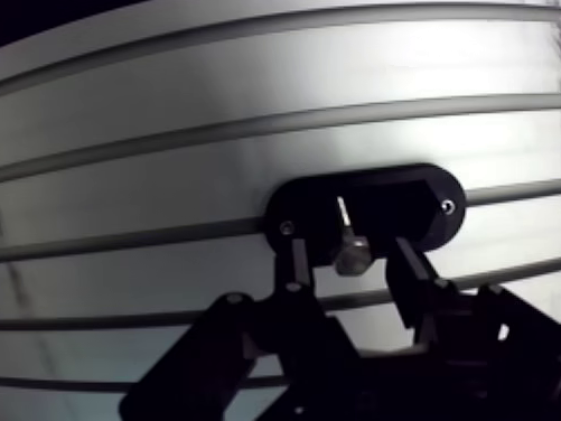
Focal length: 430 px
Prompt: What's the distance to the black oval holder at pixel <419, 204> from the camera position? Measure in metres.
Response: approximately 0.204 m

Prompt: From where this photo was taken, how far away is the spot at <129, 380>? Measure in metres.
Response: approximately 0.249 m

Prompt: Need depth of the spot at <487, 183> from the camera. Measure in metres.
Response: approximately 0.212 m

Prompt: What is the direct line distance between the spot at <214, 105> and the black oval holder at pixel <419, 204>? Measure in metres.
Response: approximately 0.111 m

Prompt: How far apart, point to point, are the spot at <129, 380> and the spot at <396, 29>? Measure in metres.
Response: approximately 0.258 m

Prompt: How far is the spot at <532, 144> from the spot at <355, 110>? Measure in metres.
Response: approximately 0.103 m

